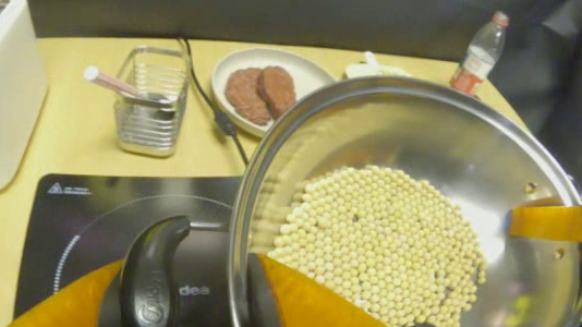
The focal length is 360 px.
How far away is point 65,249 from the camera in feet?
0.795

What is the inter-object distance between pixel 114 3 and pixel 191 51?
6.38 inches

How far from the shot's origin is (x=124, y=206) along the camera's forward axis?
292 millimetres

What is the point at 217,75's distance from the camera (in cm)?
49.7

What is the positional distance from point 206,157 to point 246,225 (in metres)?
0.300

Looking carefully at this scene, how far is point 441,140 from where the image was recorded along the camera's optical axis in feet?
0.865

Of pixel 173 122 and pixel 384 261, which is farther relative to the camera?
pixel 173 122

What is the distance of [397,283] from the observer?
211mm

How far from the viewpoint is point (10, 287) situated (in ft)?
0.753

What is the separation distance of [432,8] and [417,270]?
0.641 m

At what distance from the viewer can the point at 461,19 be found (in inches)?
26.84

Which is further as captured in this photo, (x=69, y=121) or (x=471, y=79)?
(x=471, y=79)

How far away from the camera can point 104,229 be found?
269 millimetres

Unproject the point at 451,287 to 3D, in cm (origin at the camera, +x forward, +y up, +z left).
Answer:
(21.8, -10.2, -12.1)

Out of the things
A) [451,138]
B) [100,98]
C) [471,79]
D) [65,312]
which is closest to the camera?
[65,312]

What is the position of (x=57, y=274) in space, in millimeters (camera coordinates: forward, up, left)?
(226, -113, 178)

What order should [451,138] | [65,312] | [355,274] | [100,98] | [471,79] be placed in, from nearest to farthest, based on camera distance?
[65,312], [355,274], [451,138], [100,98], [471,79]

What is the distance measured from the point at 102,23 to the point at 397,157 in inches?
20.32

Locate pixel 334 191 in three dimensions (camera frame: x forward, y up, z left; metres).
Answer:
(0.237, -0.022, -0.030)

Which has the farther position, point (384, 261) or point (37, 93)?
point (37, 93)

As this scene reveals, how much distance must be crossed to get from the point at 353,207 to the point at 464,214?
0.362ft

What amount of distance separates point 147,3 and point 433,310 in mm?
584

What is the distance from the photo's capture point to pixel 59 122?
0.372 metres
